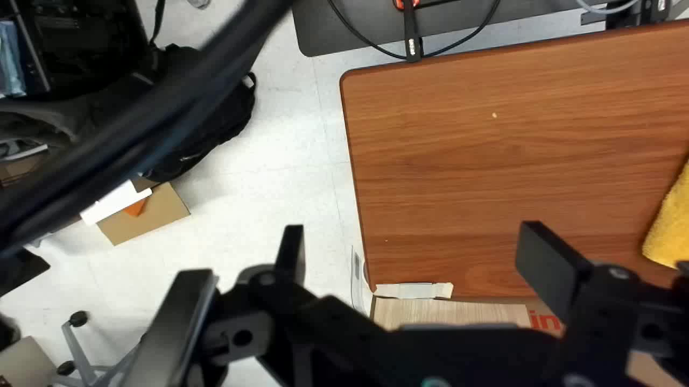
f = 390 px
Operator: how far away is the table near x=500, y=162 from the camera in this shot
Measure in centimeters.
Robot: 53 cm.
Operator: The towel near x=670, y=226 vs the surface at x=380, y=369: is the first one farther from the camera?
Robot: Yes.
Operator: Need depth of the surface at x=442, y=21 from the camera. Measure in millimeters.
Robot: 520 mm.
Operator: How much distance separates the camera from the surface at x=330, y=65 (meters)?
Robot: 1.28 m.
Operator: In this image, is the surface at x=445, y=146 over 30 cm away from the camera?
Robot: Yes.
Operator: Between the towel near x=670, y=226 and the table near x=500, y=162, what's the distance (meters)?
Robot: 0.22 m.
